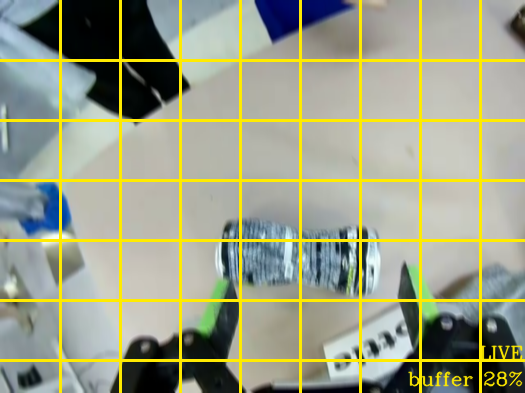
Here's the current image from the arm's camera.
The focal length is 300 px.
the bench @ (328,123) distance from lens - 0.29 metres
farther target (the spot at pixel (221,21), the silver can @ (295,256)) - The spot at pixel (221,21)
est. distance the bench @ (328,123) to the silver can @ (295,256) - 0.14 metres
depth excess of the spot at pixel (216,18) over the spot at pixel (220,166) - 1.15 metres
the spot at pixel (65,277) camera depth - 1.33 metres
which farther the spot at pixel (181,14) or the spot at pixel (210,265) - The spot at pixel (181,14)
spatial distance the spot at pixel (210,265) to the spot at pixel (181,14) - 1.75 metres
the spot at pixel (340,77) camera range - 0.30 metres
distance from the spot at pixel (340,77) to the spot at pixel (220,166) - 0.16 metres
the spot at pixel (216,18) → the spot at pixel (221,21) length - 0.04 metres
